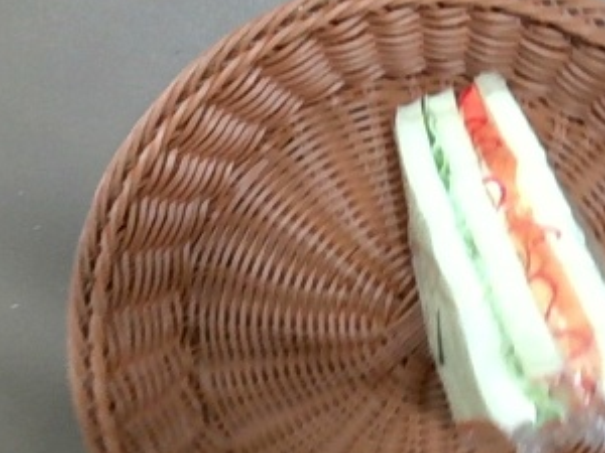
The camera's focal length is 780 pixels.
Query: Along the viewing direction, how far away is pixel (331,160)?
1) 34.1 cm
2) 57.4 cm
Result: 1
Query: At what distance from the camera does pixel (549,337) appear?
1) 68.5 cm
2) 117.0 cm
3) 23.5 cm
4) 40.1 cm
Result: 3
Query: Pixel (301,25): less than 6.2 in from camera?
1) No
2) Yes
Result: 1
